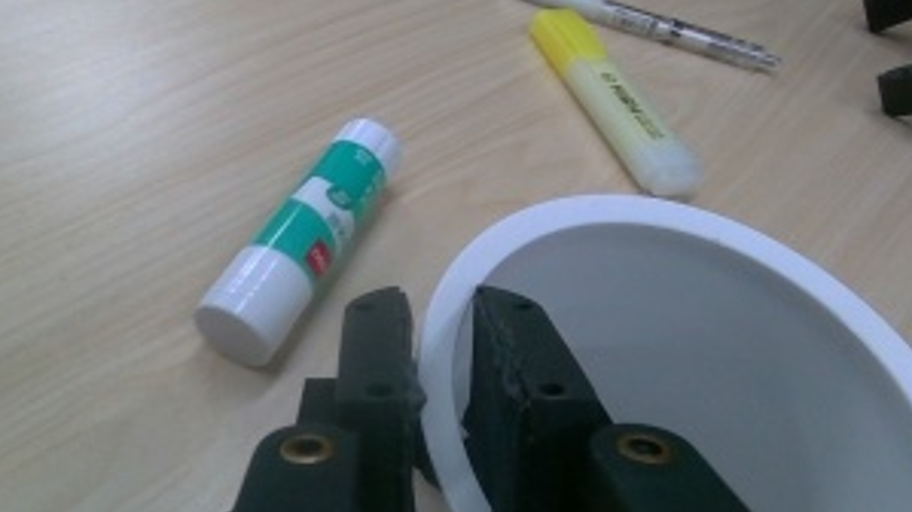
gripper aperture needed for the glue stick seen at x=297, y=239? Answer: 2.6cm
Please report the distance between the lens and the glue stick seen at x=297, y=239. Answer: 20.1cm
